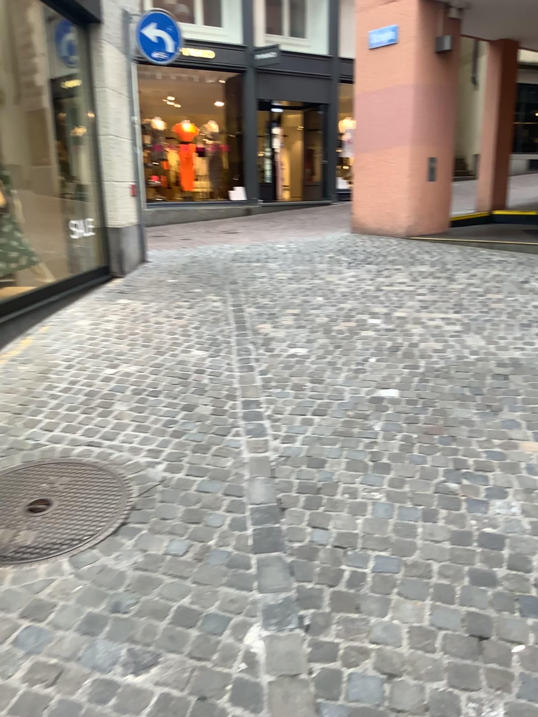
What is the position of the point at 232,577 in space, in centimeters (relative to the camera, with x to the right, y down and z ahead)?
(-12, 78, 206)

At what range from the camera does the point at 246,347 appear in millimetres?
4207

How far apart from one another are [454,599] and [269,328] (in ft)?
9.59

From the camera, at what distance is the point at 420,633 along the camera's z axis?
1794mm

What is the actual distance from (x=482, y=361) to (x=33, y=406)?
2.71 meters

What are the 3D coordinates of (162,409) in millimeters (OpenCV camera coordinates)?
(-581, 322, 3285)

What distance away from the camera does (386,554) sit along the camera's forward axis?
2129 mm

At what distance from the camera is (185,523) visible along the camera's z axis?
2.34 meters

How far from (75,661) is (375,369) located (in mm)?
2483

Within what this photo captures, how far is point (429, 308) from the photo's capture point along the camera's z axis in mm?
4828

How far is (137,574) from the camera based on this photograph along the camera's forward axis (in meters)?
2.07

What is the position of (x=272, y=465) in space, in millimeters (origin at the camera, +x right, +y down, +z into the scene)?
(18, 527, 2740)

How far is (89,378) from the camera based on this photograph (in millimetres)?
3656

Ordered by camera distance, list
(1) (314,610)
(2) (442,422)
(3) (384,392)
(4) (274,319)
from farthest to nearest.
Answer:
1. (4) (274,319)
2. (3) (384,392)
3. (2) (442,422)
4. (1) (314,610)

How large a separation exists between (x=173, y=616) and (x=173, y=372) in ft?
6.65

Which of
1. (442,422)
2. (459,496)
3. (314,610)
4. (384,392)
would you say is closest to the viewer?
(314,610)

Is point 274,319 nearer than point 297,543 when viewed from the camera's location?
No

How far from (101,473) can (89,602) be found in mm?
821

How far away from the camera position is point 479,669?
166cm

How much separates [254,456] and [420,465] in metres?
0.76

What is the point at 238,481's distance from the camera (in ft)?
8.59

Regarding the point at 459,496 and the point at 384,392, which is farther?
the point at 384,392

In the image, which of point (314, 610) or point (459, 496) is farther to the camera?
point (459, 496)
